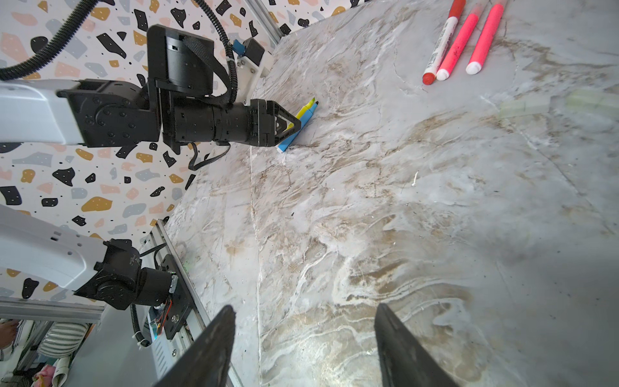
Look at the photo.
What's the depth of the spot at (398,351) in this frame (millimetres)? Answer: 71 millimetres
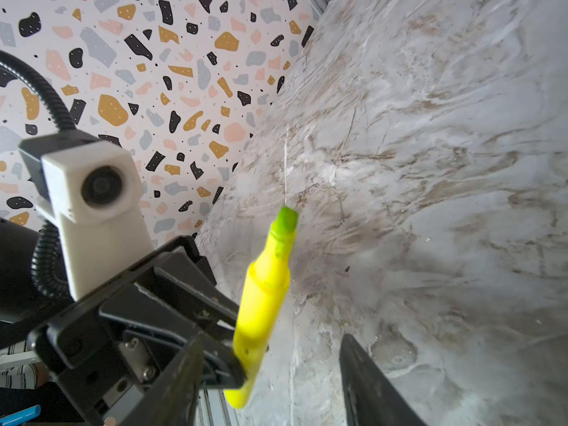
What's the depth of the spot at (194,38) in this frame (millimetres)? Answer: 570 millimetres
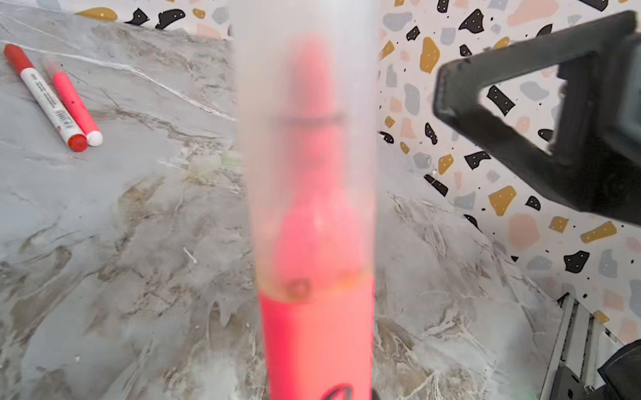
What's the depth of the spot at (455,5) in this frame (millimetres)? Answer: 683 millimetres
